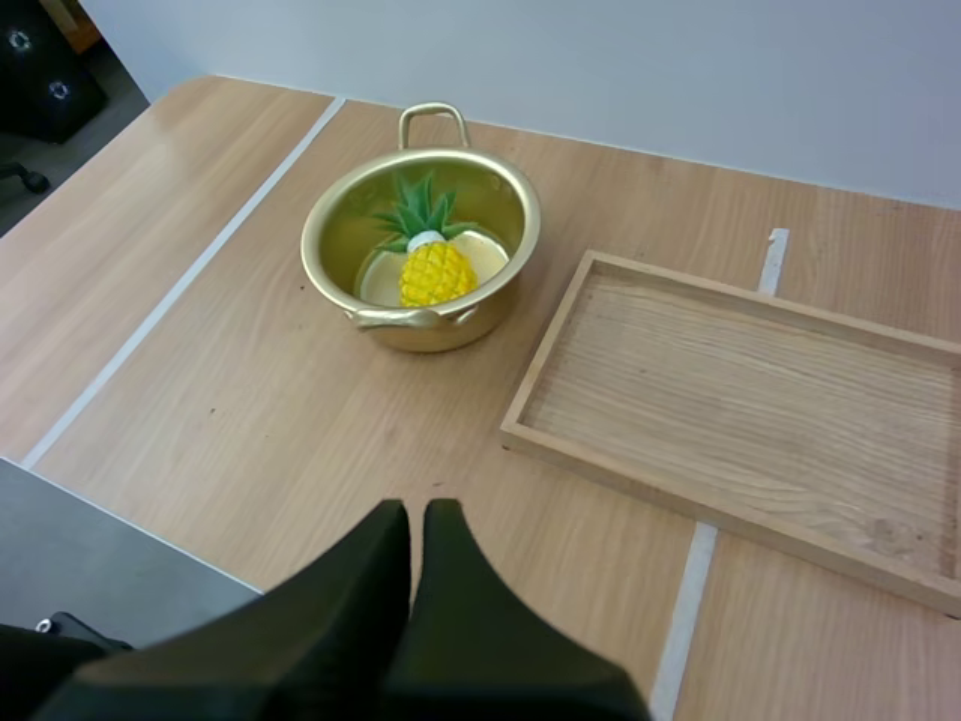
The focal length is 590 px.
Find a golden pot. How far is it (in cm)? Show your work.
Pixel: (496, 196)
Opposite edges: (356, 168), (504, 315)
Size in pixels = sqrt((504 - 356)**2 + (315 - 168)**2) = 209 px
Physical size ~ 16.0 cm
Depth = focal length * physical size / size in pixels = 590 * 16.0 / 209 = 45.2 cm
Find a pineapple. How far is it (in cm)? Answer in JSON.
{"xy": [439, 274], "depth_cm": 39.7}
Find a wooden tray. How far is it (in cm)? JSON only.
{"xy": [786, 424], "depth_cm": 36.0}
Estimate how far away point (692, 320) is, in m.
0.408
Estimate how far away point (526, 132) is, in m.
0.556
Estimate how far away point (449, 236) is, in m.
0.452
